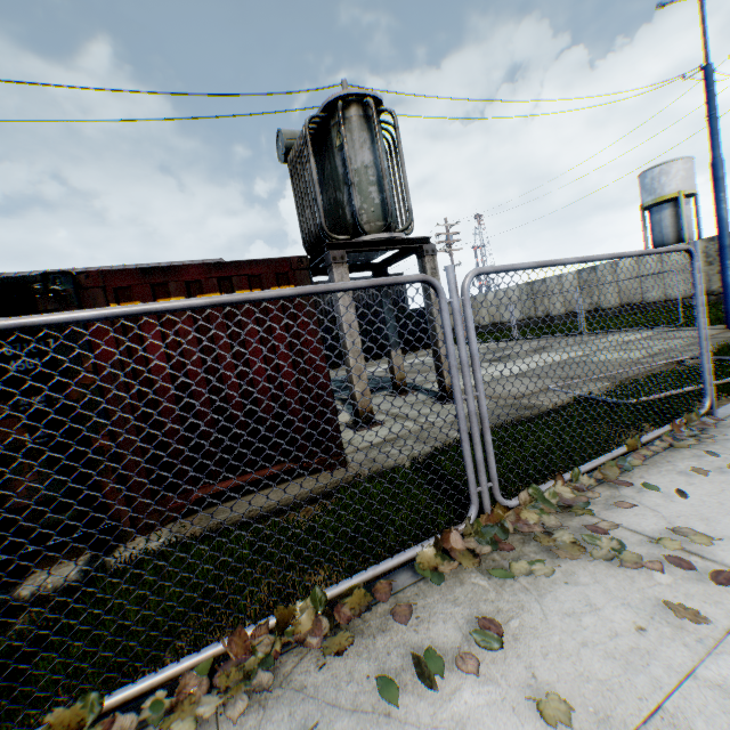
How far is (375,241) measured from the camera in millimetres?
7430

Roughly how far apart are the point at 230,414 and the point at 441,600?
322 centimetres

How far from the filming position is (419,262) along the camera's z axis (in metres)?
8.04

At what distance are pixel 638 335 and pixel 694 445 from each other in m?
11.6

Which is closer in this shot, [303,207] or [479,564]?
[479,564]

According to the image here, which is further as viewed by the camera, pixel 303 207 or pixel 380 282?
pixel 303 207

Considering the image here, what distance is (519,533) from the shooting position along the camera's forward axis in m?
2.97

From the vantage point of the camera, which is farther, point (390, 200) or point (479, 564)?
point (390, 200)

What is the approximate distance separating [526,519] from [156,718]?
270 centimetres

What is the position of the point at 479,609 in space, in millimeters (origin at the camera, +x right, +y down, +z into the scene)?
(715, 1527, 2277)

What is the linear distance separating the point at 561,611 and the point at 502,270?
2424 mm

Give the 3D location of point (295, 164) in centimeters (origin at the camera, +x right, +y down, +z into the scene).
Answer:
(-155, -450, 820)

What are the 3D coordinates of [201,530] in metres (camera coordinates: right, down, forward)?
(-1.85, 1.87, 4.12)

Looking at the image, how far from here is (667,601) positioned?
2.01 meters

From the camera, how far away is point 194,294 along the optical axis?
442cm

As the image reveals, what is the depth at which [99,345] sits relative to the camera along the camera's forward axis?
399cm

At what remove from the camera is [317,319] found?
198 inches

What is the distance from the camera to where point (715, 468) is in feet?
11.3

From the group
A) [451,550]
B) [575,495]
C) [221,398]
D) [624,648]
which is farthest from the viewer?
[221,398]

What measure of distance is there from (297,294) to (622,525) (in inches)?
119

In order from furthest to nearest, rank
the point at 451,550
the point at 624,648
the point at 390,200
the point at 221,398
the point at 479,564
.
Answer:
1. the point at 390,200
2. the point at 221,398
3. the point at 451,550
4. the point at 479,564
5. the point at 624,648

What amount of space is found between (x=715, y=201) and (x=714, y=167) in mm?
986

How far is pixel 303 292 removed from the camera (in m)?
2.33
